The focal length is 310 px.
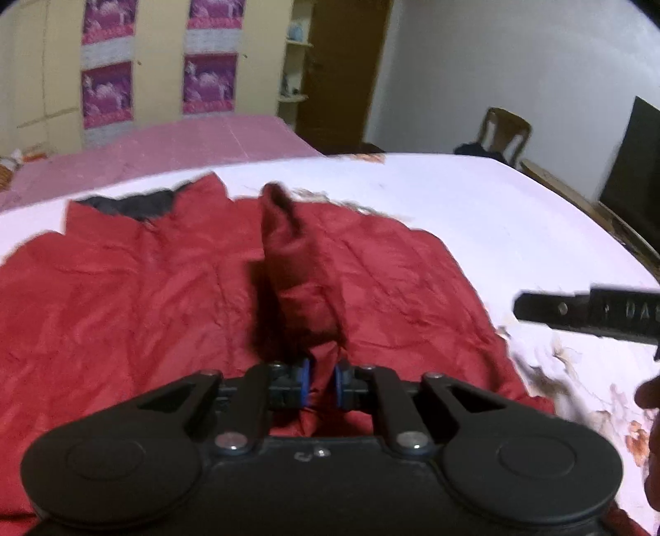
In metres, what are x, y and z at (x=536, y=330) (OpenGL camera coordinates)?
(0.219, -0.053, -0.258)

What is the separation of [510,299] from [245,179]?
1.212 ft

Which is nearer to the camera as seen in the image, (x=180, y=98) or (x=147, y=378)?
(x=147, y=378)

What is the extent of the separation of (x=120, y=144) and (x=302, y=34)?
179.1cm

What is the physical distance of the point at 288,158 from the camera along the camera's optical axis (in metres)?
1.207

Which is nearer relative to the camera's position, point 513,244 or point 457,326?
point 457,326

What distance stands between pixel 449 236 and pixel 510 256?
0.310 feet

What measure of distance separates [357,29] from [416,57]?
605 millimetres

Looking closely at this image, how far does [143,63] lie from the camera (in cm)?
135.2

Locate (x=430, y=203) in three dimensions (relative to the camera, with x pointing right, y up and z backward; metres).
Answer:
(0.159, 0.113, -0.430)

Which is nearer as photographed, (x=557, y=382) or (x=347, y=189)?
(x=557, y=382)

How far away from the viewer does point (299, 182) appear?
1.361 ft

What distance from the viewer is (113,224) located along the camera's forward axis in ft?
0.902

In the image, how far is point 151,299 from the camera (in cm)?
20.9

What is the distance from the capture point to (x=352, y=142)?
296.8 centimetres

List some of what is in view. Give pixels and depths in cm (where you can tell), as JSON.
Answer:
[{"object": "red jacket", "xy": [165, 297], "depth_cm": 21.2}, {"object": "sleeve", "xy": [297, 264]}]

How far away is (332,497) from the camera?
4.7cm

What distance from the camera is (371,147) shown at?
9.960 ft
